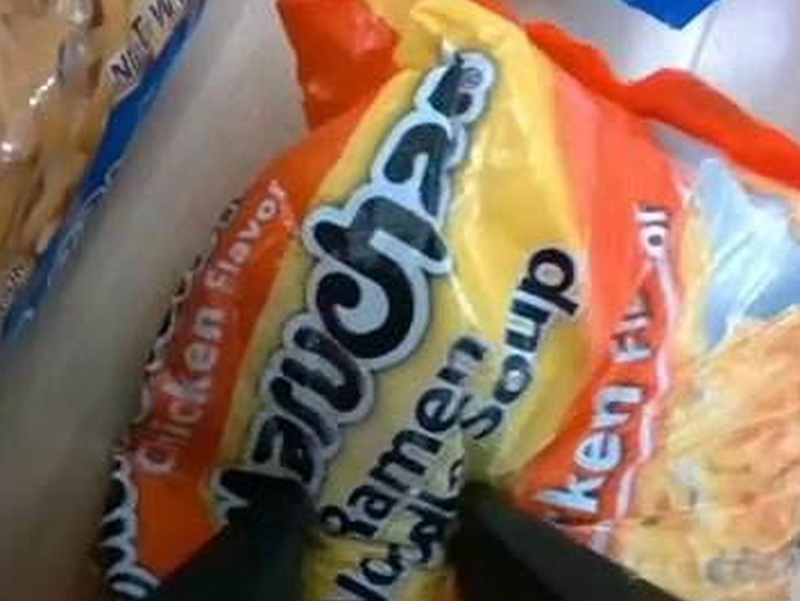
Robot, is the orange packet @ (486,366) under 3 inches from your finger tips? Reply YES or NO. YES
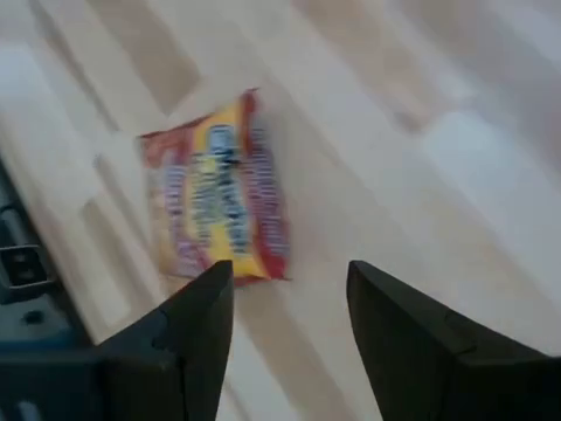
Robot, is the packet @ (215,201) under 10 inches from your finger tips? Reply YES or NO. YES
